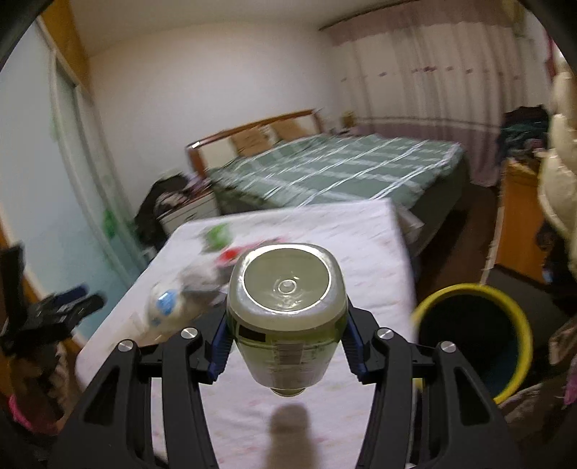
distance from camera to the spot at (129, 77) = 5.1 feet
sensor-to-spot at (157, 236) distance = 6.6 feet
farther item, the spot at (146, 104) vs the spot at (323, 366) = the spot at (146, 104)
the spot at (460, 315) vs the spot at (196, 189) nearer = the spot at (460, 315)
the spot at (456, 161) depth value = 4.3 feet
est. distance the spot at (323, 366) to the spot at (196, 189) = 7.9 feet
